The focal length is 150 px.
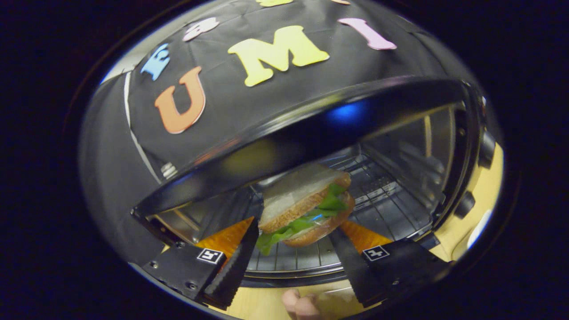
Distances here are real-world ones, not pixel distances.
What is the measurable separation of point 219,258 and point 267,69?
0.598 meters

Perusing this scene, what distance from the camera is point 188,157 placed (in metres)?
0.499

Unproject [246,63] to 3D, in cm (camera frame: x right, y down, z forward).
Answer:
(-15.2, -43.8, 41.0)

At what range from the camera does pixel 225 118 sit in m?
0.479

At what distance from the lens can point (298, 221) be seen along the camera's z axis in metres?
0.112

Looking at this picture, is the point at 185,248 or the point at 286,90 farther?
the point at 286,90

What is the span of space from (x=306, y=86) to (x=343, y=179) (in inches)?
19.19

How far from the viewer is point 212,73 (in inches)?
15.74

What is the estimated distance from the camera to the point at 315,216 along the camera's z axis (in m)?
0.110

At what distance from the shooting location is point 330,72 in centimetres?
42.9

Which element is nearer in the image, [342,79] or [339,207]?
[339,207]

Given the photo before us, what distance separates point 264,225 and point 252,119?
470 millimetres

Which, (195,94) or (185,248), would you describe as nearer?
(185,248)

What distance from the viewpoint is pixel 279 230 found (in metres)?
0.114

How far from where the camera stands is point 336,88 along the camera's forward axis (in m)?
0.457

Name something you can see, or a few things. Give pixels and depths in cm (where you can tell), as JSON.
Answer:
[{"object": "oven", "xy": [310, 129]}, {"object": "sandwich", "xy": [306, 206], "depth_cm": 11.4}]

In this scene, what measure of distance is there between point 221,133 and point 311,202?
1.627 feet

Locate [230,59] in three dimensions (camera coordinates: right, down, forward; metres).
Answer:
(-0.218, -0.458, 0.385)
